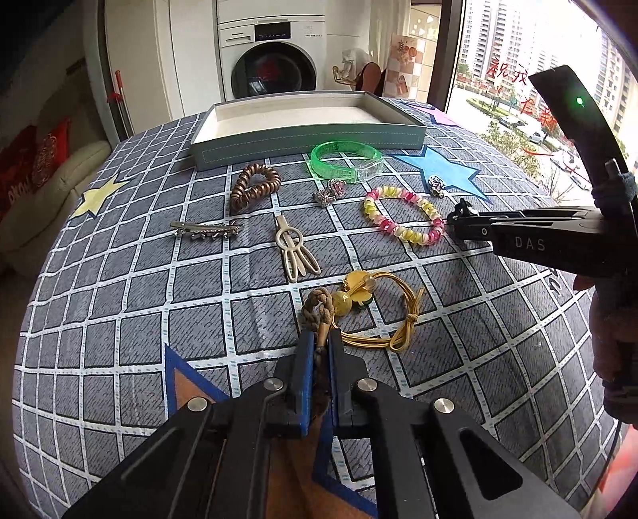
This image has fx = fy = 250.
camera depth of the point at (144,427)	9 cm
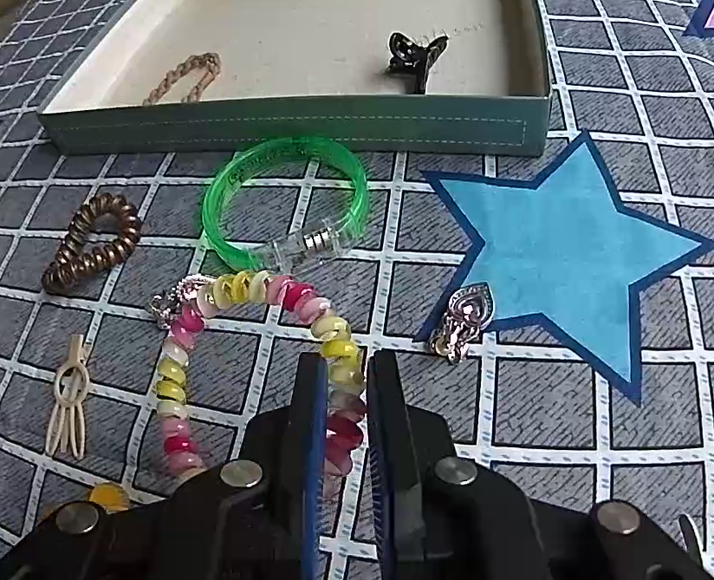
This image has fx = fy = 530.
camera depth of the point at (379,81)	28 cm
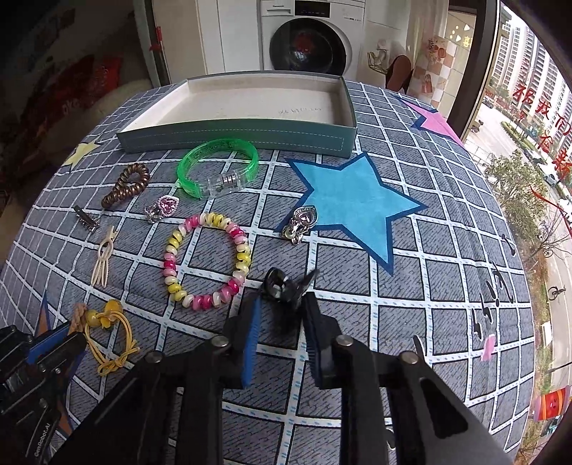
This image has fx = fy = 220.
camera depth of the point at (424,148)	22 cm
